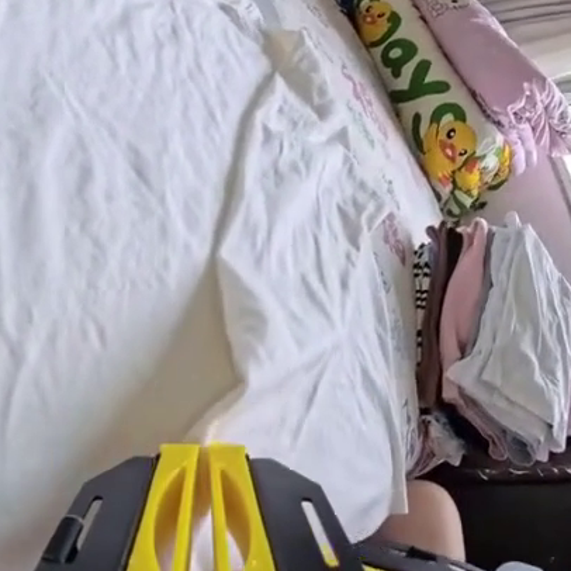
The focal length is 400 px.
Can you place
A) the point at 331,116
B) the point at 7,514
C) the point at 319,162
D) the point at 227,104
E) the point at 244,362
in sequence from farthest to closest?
the point at 331,116
the point at 319,162
the point at 227,104
the point at 244,362
the point at 7,514

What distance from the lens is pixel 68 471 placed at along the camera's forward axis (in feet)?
0.393

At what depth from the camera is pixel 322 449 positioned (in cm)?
26.8

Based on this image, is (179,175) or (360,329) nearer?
(179,175)

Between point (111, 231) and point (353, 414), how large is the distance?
24.0 cm

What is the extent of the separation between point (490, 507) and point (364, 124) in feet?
3.035

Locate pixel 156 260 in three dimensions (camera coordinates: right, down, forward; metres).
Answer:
(-0.064, -0.015, 0.198)

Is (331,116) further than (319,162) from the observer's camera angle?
Yes

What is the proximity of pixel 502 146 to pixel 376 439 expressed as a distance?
1119mm

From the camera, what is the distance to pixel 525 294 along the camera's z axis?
598mm

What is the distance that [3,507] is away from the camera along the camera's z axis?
0.095m

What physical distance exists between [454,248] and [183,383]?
0.614 m

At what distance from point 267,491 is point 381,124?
93.6 cm

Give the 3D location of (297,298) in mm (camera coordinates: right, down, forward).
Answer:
(9, 9, 300)

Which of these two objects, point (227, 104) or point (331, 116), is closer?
point (227, 104)

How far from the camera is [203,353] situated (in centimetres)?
20.2

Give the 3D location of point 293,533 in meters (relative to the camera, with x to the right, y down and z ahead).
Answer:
(0.004, 0.054, 0.076)

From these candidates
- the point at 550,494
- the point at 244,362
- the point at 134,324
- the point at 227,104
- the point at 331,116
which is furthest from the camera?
the point at 550,494

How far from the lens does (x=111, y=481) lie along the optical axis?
0.085 m

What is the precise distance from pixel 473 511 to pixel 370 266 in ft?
2.680

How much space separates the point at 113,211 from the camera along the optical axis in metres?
0.187

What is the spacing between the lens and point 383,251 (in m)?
0.565

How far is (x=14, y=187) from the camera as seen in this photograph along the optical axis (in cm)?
14.7
